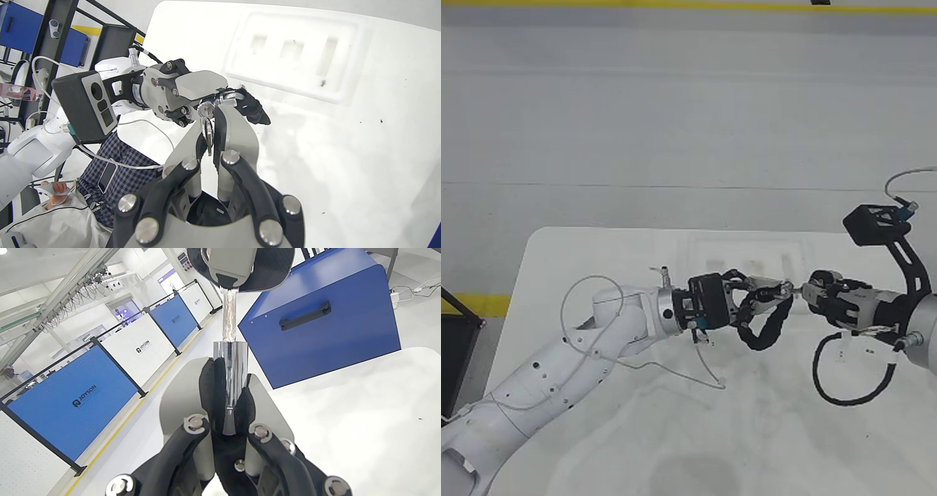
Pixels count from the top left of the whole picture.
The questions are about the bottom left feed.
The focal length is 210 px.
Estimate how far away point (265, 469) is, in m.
0.08
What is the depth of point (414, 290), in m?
1.85
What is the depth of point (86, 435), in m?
2.92
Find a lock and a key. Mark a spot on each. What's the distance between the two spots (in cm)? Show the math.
Lock: pixel (230, 364), depth ≈ 10.8 cm
Key: pixel (230, 319), depth ≈ 11.6 cm
Gap across the image ≈ 2.6 cm
Depth gap = 11.6 - 10.8 = 0.8 cm
Straight-line distance = √(gap across the image² + depth gap²) = √(2.6² + 0.8²) = 2.7 cm
